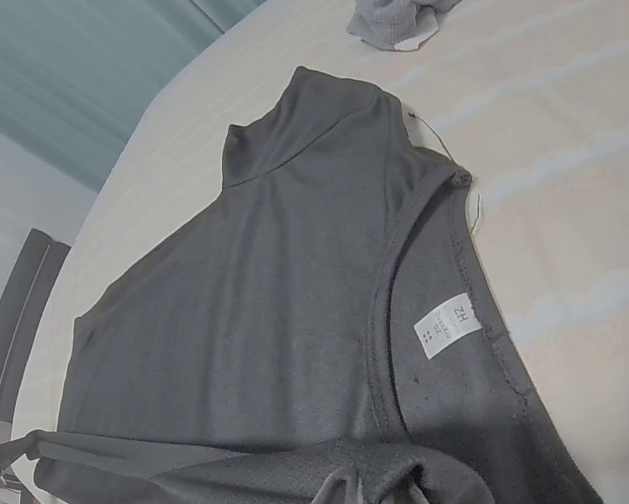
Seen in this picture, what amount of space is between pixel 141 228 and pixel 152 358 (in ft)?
0.92

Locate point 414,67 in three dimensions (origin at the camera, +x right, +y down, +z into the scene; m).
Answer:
(0.084, -0.165, 0.280)

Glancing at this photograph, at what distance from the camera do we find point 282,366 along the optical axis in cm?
20.1

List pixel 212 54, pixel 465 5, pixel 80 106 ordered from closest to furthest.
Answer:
pixel 465 5, pixel 212 54, pixel 80 106

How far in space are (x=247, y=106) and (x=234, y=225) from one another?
0.831ft

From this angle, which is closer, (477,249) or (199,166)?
(477,249)

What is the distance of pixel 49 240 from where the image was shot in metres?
2.01

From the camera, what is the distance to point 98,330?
1.451ft

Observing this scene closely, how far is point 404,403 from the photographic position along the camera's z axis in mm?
145

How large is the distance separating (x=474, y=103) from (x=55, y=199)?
9.019 feet

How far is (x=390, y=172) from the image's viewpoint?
0.21 m

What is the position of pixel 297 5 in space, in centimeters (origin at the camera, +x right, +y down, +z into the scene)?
(-5.0, -54.6, 69.0)

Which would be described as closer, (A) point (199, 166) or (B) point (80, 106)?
(A) point (199, 166)

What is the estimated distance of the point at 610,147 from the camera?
0.14 meters

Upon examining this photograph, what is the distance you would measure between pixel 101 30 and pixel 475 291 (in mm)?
2031

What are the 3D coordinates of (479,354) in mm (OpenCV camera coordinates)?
(71, 44, 134)

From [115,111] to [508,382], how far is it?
2.30 m

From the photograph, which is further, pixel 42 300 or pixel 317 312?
pixel 42 300

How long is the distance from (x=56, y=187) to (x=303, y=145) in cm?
263.5

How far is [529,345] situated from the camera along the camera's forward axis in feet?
0.41

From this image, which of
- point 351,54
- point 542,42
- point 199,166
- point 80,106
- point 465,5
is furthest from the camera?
point 80,106

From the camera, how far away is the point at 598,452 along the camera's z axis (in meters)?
0.09

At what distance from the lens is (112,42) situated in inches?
58.20
